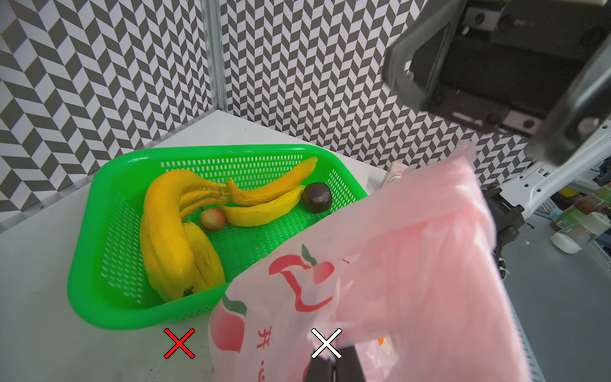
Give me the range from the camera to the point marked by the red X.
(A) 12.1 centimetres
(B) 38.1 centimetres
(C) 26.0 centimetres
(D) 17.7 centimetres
(C)
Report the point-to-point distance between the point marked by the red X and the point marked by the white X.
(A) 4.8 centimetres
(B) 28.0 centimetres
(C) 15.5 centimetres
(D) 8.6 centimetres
(B)
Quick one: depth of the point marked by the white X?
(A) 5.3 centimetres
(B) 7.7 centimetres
(B)
